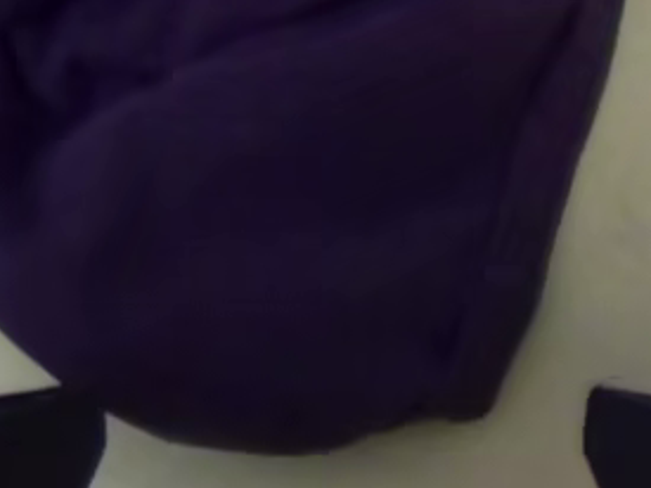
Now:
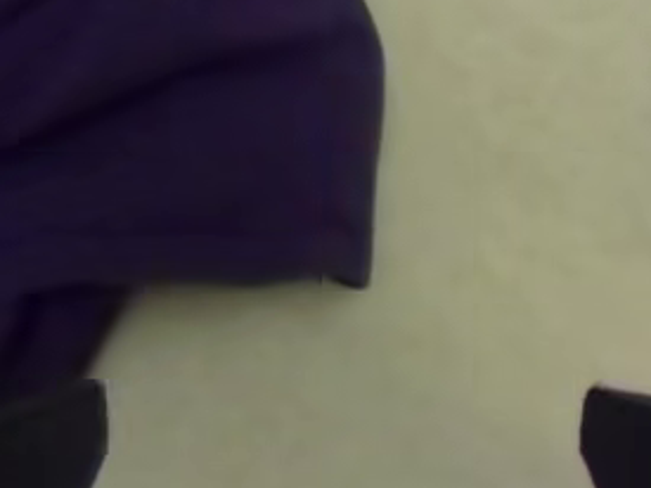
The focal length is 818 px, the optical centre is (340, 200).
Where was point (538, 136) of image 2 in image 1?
out of view
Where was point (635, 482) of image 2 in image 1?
on the gripper
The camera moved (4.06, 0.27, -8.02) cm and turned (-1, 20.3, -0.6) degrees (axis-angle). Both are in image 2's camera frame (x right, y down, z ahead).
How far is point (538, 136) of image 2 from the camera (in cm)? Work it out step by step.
In image 1: out of view, so can't triangulate
Depth ≈ 34.2 cm
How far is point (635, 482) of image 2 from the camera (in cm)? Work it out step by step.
In image 1: it moves with the camera, so can't triangulate
Depth ≈ 9.2 cm
